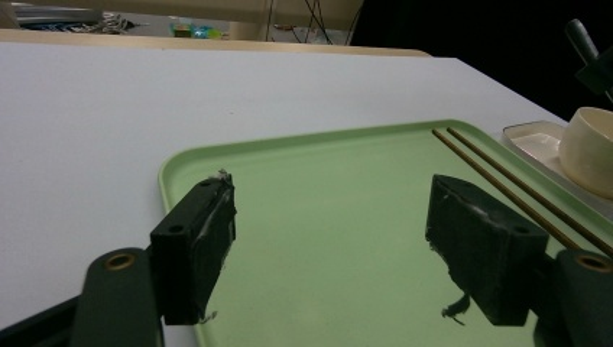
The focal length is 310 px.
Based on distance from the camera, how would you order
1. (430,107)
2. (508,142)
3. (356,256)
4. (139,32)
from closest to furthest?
(356,256)
(508,142)
(430,107)
(139,32)

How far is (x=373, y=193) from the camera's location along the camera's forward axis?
0.272 metres

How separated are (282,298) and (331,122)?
0.222 metres

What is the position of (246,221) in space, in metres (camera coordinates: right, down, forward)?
(-0.041, 0.034, 0.219)

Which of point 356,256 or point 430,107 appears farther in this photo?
point 430,107

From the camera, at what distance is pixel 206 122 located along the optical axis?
305mm

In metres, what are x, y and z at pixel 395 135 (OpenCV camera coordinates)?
(0.103, -0.043, 0.357)

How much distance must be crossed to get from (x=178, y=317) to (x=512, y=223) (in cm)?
7.9

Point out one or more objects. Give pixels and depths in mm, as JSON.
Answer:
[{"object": "white dish", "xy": [531, 136], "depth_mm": 436}, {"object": "cream bowl", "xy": [589, 152], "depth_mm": 334}]

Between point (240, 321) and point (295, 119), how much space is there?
226 mm

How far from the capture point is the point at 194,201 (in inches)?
3.17

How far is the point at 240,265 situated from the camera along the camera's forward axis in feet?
0.631

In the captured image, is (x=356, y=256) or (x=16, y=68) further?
(x=16, y=68)

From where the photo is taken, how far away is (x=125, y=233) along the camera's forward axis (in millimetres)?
197

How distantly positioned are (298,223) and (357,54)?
0.447m

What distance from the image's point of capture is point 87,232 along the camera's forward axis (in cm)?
19.2

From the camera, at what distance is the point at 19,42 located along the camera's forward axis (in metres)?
0.356

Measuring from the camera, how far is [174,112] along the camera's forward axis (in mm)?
307
